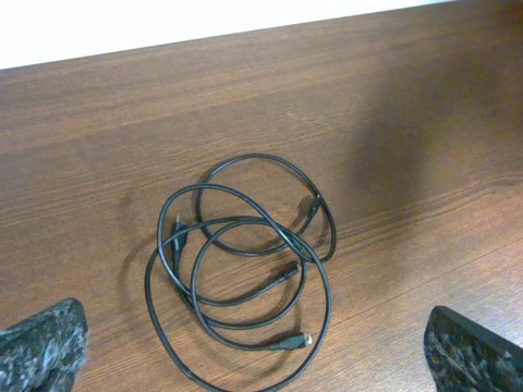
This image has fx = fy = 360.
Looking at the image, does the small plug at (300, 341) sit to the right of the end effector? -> Yes.
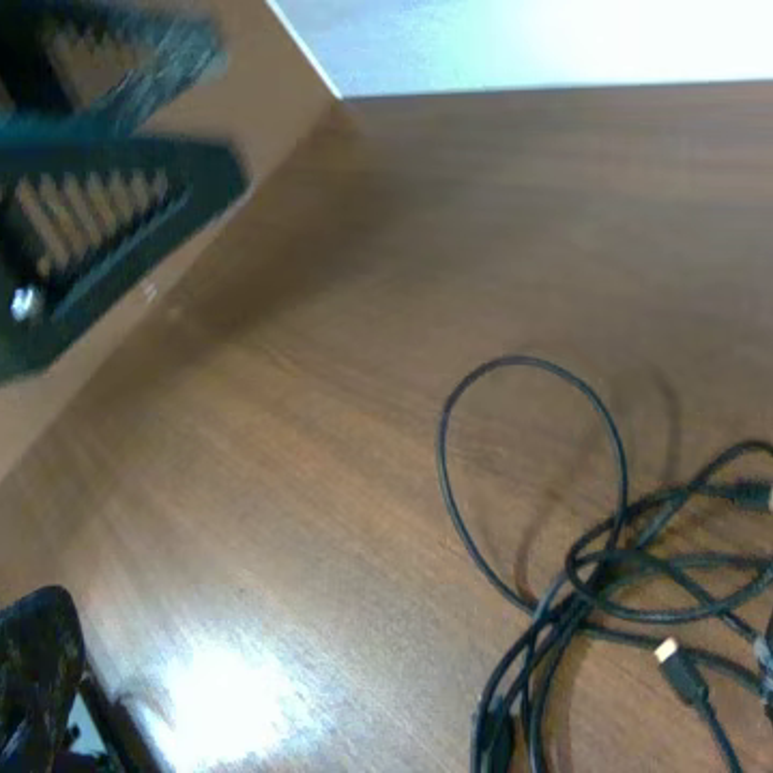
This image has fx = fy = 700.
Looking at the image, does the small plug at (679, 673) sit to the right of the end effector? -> Yes.
